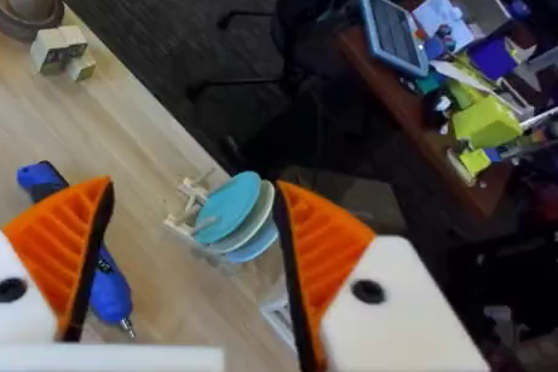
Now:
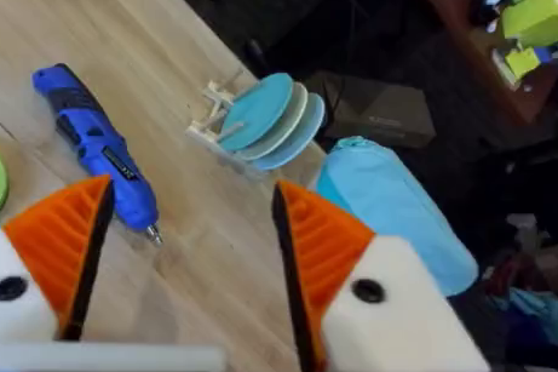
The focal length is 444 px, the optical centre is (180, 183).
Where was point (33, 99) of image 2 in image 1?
[16, 195]
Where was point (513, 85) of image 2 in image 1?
[470, 182]
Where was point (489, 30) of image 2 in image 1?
[442, 132]
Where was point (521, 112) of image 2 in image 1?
[480, 206]
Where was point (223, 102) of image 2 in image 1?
[197, 197]
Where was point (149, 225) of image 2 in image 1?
[123, 319]
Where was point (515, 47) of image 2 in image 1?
[467, 148]
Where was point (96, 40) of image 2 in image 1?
[79, 139]
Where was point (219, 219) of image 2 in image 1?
[194, 312]
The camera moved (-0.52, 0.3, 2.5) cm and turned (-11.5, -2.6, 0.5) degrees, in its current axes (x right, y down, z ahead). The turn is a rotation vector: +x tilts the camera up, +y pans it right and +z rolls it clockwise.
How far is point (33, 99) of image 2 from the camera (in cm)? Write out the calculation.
In image 1: (16, 195)
Lens distortion: small
Corrected for the turn = (16, 195) rotated by (11.5, 2.6, -0.5) degrees = (36, 107)
Shift in y = 107 - 99 = 8 px, too small to triangulate
Estimated depth ≈ 50.5 cm
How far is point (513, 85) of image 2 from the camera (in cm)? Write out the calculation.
In image 1: (470, 182)
Lens distortion: small
Corrected for the turn = (470, 182) rotated by (11.5, 2.6, -0.5) degrees = (506, 87)
Shift in x = 506 - 513 = -7 px, too small to triangulate
Estimated depth ≈ 118.7 cm
